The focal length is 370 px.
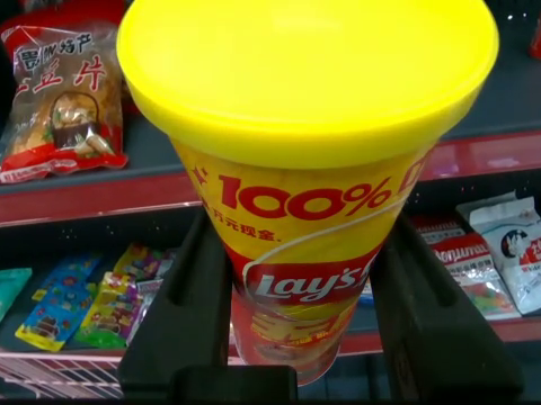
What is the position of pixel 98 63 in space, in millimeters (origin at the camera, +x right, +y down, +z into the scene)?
(-223, -181, 478)

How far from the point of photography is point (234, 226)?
0.235ft

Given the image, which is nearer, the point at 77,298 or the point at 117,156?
the point at 117,156

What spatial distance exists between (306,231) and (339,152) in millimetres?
22

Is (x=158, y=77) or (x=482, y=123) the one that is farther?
(x=482, y=123)

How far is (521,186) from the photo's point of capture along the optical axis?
2.732 feet

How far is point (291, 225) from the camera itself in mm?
66

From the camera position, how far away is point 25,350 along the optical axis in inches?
30.23

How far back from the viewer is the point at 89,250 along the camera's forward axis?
2.982ft

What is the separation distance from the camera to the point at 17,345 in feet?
2.54

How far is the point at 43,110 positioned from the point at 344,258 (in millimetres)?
503

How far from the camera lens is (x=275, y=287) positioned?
86 millimetres

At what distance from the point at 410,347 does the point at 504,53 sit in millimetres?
595

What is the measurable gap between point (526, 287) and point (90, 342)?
845 mm

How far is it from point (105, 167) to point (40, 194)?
0.09 metres

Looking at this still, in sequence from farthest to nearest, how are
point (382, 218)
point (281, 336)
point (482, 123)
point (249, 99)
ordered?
point (482, 123) → point (281, 336) → point (382, 218) → point (249, 99)

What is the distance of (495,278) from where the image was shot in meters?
0.68

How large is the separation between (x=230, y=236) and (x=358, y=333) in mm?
657

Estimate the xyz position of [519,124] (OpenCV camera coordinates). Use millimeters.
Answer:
(261, -82, 382)

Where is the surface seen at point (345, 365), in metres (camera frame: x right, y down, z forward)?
(0.209, 0.452, 1.003)

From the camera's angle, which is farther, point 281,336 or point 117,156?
point 117,156

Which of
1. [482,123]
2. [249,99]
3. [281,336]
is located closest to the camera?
[249,99]

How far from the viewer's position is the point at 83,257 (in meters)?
0.89
